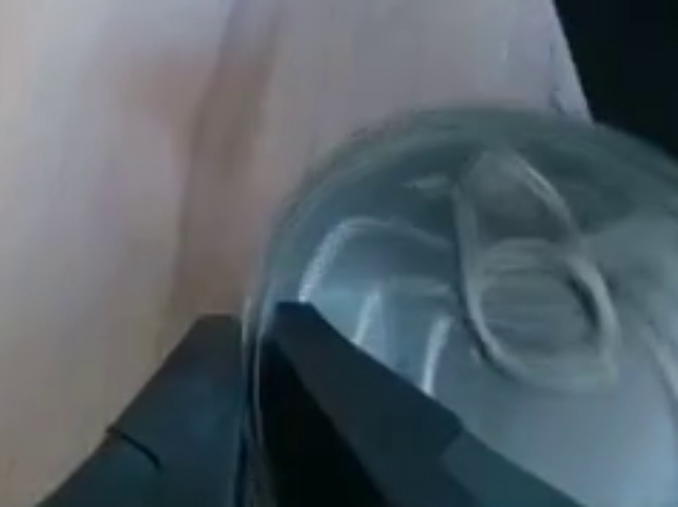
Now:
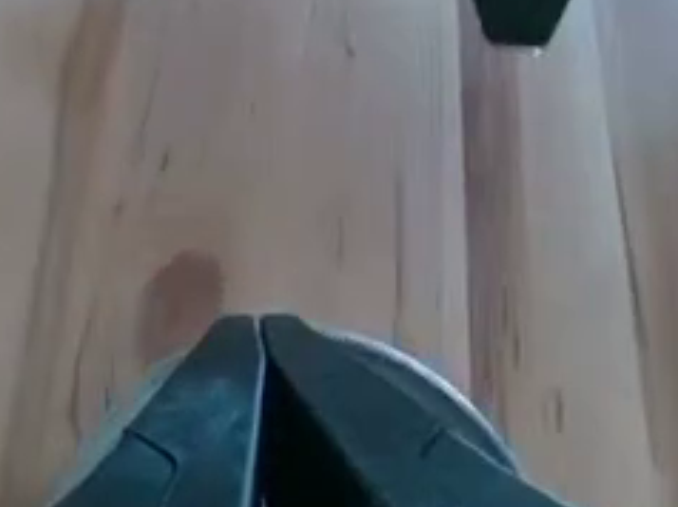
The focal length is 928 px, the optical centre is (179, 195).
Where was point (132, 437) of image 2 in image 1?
on the gripper
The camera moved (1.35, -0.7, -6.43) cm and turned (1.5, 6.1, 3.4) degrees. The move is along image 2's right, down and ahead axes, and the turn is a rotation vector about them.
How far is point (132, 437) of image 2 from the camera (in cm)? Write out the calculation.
Match in image 1: it moves with the camera, so can't triangulate
Estimated depth ≈ 7.3 cm
